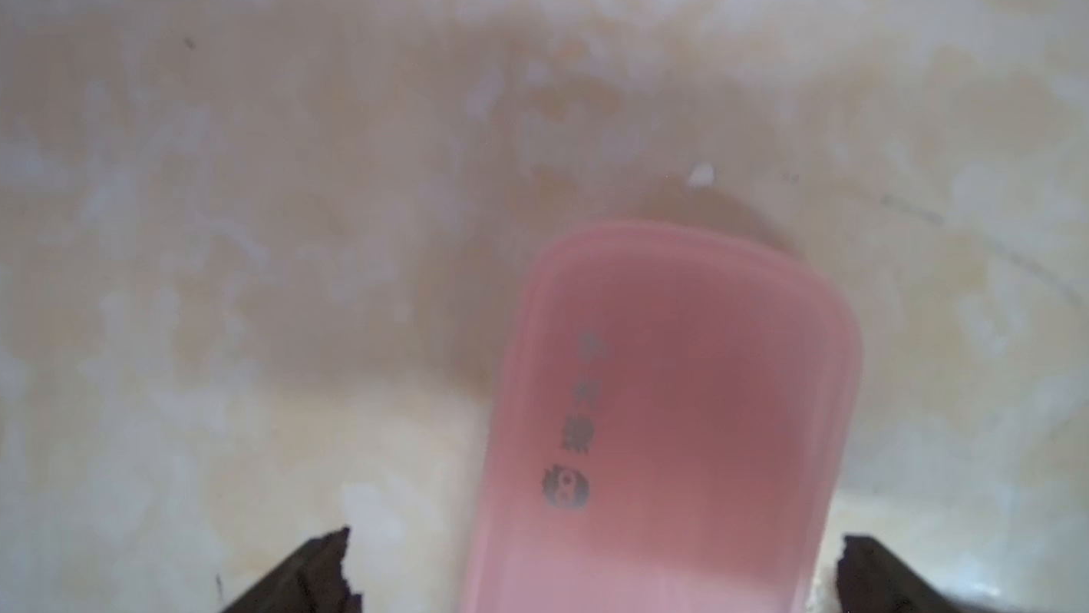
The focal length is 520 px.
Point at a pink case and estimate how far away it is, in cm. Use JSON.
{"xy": [654, 497], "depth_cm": 12.9}
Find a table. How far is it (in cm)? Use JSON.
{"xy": [160, 138], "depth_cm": 14.4}
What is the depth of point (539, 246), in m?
0.130
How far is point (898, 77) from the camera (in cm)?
11.5
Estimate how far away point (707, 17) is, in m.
0.120
